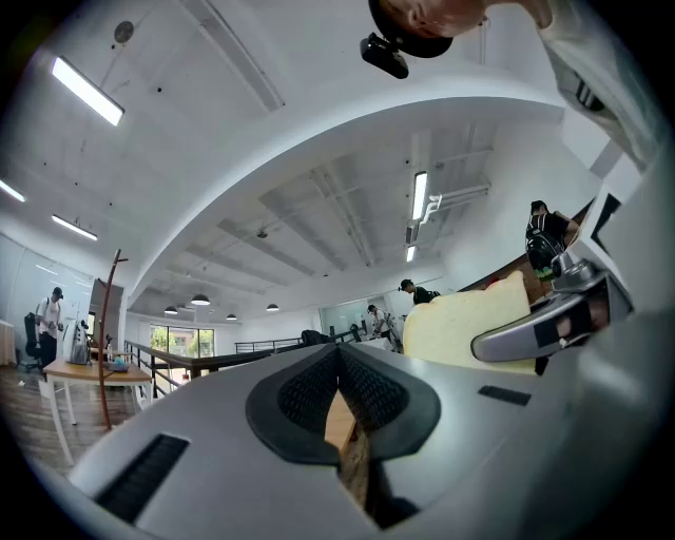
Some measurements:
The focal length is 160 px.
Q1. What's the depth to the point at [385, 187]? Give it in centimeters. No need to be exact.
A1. 278 cm

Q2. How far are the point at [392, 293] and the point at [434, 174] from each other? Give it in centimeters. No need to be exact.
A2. 438 cm

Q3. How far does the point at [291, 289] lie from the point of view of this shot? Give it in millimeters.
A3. 6723 mm

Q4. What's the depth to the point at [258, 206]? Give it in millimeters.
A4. 2934 mm

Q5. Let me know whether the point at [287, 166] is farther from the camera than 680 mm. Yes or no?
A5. Yes

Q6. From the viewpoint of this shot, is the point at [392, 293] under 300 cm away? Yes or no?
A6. No

